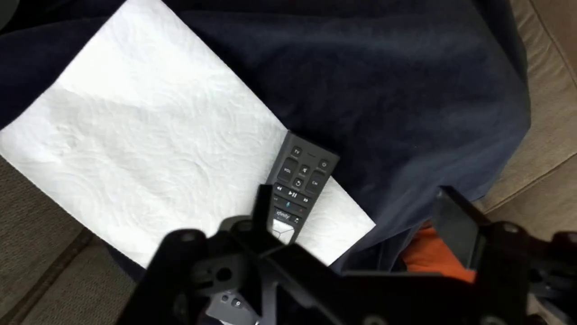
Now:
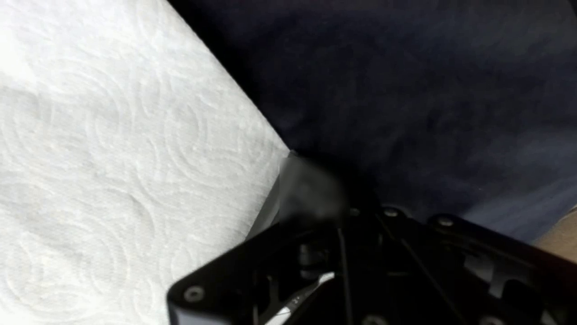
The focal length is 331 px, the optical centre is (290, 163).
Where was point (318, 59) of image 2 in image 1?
[301, 71]
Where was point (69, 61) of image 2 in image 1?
[157, 87]
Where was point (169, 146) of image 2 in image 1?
[215, 132]
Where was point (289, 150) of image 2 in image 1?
[287, 130]
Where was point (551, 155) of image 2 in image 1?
[469, 121]
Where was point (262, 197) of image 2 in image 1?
[272, 160]
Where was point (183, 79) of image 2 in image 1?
[220, 91]
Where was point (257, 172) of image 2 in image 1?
[268, 144]
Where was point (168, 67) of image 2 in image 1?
[211, 85]
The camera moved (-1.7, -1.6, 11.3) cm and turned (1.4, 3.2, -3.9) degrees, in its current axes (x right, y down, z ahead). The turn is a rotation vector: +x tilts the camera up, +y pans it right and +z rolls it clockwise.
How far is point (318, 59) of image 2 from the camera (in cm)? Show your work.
Same point in image 1: (301, 71)
Lens distortion: small
With the camera's turn undone = (301, 71) rotated by (-1.4, -3.2, 3.9) degrees = (288, 80)
Parallax in x = 288 - 318 = -30 px
Pixels from centre = 288 - 290 = -2 px
Depth = (focal length · move right - pixels from centre · move ahead) / parallax = (331 · (-1.7) - (-2) · 11.3) / (-30) = (-562.7 - (-22.6)) / (-30) = -540.1 / (-30) = 18.0 cm
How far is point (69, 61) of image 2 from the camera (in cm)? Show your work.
Same point in image 1: (157, 87)
Lens distortion: small
With the camera's turn undone = (157, 87) rotated by (-1.4, -3.2, 3.9) degrees = (141, 84)
Parallax in x = 141 - 69 = 72 px
Pixels from centre = 141 - 290 = -149 px
Depth = (focal length · move right - pixels from centre · move ahead) / parallax = (331 · (-1.7) - (-149) · 11.3) / 72 = (-562.7 - (-1683.7)) / 72 = 1121 / 72 = 15.6 cm
